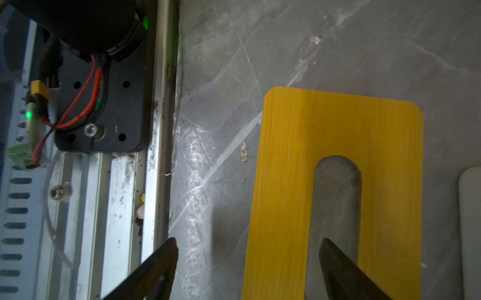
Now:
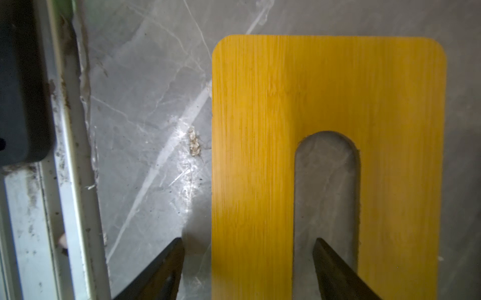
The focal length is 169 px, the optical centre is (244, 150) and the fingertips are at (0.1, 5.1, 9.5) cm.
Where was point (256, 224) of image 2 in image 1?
[283, 216]
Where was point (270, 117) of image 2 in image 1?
[299, 141]
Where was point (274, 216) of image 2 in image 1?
[296, 211]
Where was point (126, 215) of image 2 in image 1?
[189, 198]
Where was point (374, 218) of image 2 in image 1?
[370, 223]
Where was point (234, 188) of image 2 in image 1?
[270, 188]
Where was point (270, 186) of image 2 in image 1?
[295, 189]
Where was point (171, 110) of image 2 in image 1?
[231, 128]
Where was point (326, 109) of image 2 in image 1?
[338, 140]
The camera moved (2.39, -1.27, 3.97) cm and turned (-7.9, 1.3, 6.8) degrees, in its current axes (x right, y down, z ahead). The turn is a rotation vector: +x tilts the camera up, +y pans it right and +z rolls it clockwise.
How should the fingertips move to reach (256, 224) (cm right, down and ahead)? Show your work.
Same point in image 1: (283, 216)
Lens distortion: small
With the camera's turn undone = (283, 216) rotated by (7.9, -1.3, -6.8) degrees = (283, 186)
Parallax in y = 186 - 224 = -38 px
Pixels from centre = 186 - 150 = 36 px
Depth = (focal length · move down - pixels from centre · move ahead) / parallax = (169 · (-1.27) - 36 · 3.97) / (-38) = (-214.63 - 142.92) / (-38) = -357.55 / (-38) = 9.4 cm
Right of the camera ≈ 0.7 cm
Down from the camera ≈ 3.9 cm
Offset = (right, down, depth) - fingertips = (0.7, 3.9, 9.4) - (0.1, 5.1, 9.5) = (0.6, -1.2, -0.1) cm
Would closing now pinch that exact spot? maybe
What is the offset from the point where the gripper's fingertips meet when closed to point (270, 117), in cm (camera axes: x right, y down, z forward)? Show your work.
Same point in image 1: (299, 141)
Lens distortion: small
With the camera's turn undone = (299, 141) rotated by (7.9, -1.3, -6.8) degrees = (293, 111)
Parallax in x = 293 - 270 = 23 px
Pixels from centre = 293 - 244 = 49 px
Depth = (focal length · move right - pixels from centre · move ahead) / parallax = (169 · 2.39 - 49 · 3.97) / 23 = (403.91 - 194.53) / 23 = 209.38 / 23 = 9.1 cm
Right of the camera = (x - centre x) · depth / focal length = (270 - 244) · 9.1 / 169 = 1.4 cm
Down from the camera = (y - centre y) · depth / focal length = (117 - 150) · 9.1 / 169 = -1.8 cm
Offset = (right, down, depth) - fingertips = (1.4, -1.8, 9.1) - (0.1, 5.1, 9.5) = (1.3, -6.9, -0.4) cm
Would closing now pinch that exact spot? no
